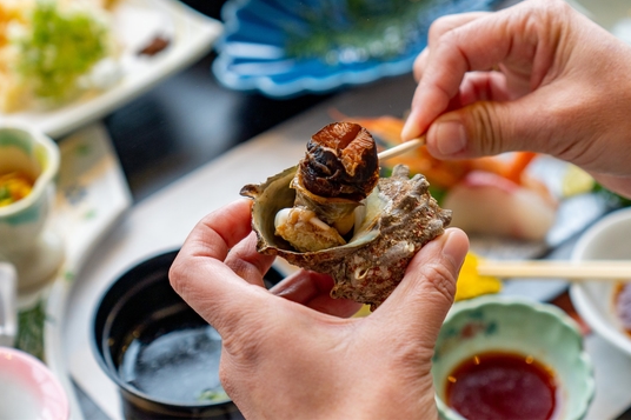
The green garnish at <59, 50> is at a depth of 698mm.
The image puts pixel <556, 221> at a depth of 663mm.
Looking through the camera, the spiral shell is about 429mm away.
